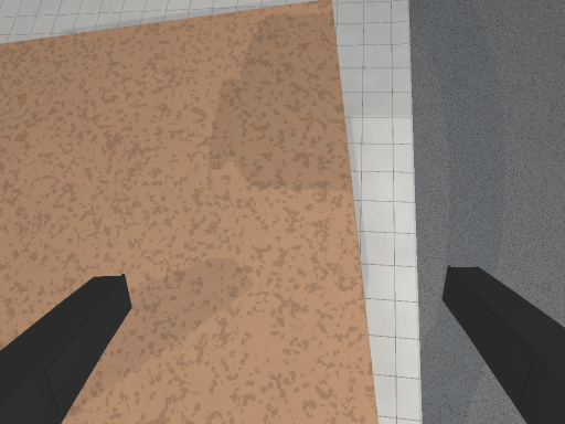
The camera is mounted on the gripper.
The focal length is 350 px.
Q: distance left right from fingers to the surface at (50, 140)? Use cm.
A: From here, 13.5 cm left.
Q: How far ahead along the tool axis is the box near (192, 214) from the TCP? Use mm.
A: About 81 mm.
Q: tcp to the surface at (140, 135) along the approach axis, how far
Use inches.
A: About 4.5 in along the axis.
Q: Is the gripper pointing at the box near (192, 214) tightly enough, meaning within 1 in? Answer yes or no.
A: No
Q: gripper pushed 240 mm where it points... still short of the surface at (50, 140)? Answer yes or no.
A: No
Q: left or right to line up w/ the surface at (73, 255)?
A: From what I can see, left.
